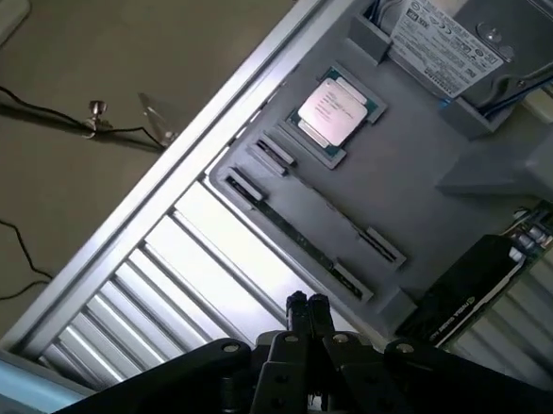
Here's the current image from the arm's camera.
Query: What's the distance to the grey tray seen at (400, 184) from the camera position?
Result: The estimated depth of the grey tray seen at (400, 184) from the camera is 287 millimeters.
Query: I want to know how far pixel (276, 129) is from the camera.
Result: Measured from the camera, pixel (276, 129) is 293 millimeters away.
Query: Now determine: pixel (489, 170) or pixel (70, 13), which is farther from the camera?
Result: Measured from the camera, the farther of pixel (489, 170) and pixel (70, 13) is pixel (70, 13).
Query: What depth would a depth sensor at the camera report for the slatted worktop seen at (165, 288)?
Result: The slatted worktop seen at (165, 288) sits 318 millimeters from the camera.
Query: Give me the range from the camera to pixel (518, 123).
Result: Judging by eye, pixel (518, 123) is 281 millimeters from the camera.
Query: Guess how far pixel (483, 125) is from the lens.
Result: The depth of pixel (483, 125) is 248 millimeters.
